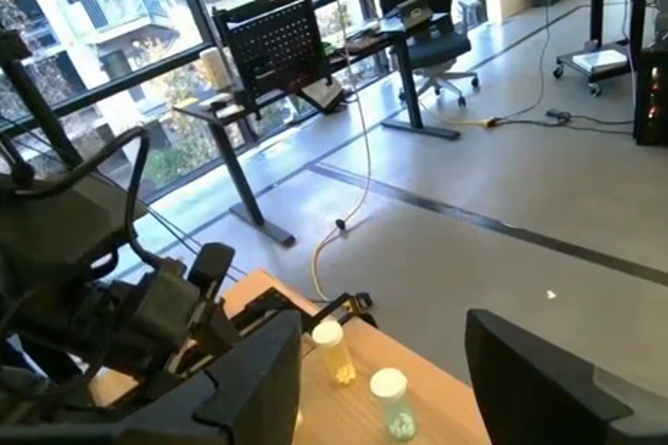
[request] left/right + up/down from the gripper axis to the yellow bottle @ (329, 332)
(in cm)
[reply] left: 2.6 cm, down: 15.6 cm
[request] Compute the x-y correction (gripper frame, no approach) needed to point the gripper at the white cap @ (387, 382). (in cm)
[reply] right: 1.9 cm, down: 15.9 cm
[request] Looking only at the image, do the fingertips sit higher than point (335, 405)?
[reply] yes
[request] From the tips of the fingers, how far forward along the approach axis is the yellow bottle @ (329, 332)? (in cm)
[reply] about 26.1 cm
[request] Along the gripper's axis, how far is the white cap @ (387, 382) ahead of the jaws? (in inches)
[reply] about 7.6 in
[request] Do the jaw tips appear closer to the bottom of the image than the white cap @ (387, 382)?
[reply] no
